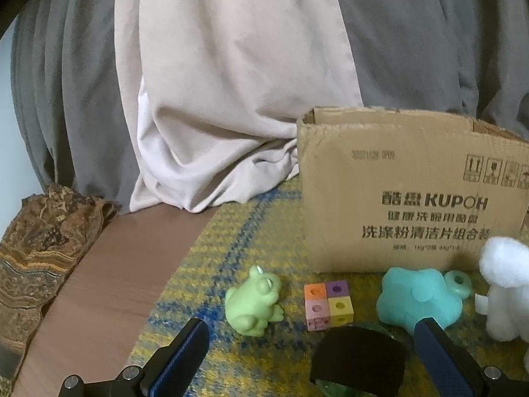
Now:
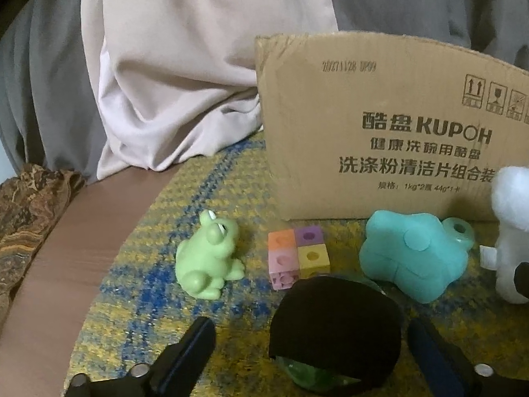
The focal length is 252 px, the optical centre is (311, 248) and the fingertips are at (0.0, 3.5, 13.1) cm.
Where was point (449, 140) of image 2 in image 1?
[451, 210]
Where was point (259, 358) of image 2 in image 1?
[298, 383]
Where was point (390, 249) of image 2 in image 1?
[400, 301]
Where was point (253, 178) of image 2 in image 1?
[285, 230]
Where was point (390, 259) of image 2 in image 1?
[400, 308]
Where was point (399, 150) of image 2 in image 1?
[411, 220]
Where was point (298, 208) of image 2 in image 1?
[328, 264]
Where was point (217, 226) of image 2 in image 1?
[265, 280]
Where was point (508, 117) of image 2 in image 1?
[502, 185]
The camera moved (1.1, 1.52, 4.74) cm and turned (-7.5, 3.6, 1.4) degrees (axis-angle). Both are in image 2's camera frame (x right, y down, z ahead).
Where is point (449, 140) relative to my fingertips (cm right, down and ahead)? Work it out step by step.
In image 1: (451, 210)
Lens distortion: too large to triangulate
Estimated depth ~ 14.9 cm
Right of the camera ~ 9.9 cm
Down from the camera ~ -7.7 cm
Offset = (right, down, depth) - fingertips = (9.9, -7.7, 14.9) - (0.0, 3.5, 13.1) = (9.9, -11.2, 1.8) cm
Between the fingers? no
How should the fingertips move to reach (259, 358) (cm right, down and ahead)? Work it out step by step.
In image 1: (298, 383)
Lens distortion: too large to triangulate
Estimated depth ~ 13.4 cm
Right of the camera ~ -3.0 cm
Down from the camera ~ 6.4 cm
Offset = (right, down, depth) - fingertips = (-3.0, 6.4, 13.4) - (0.0, 3.5, 13.1) = (-3.0, 2.9, 0.3) cm
Between the fingers? no
